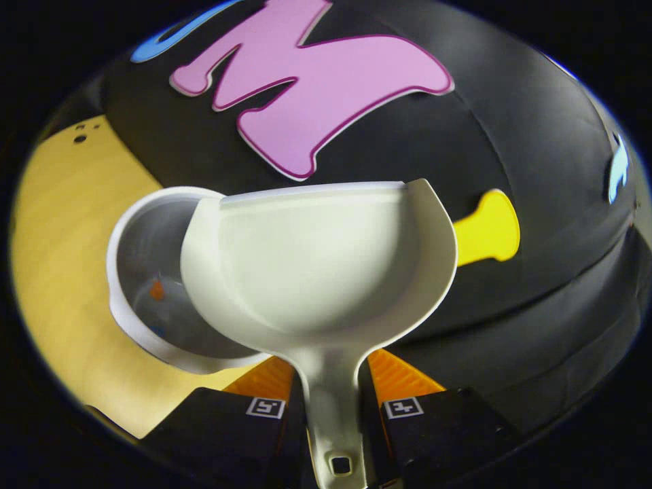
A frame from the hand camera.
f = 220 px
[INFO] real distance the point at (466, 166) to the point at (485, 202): 8.4 centimetres.
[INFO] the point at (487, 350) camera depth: 41.5 centimetres.
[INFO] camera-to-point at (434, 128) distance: 26.7 centimetres.
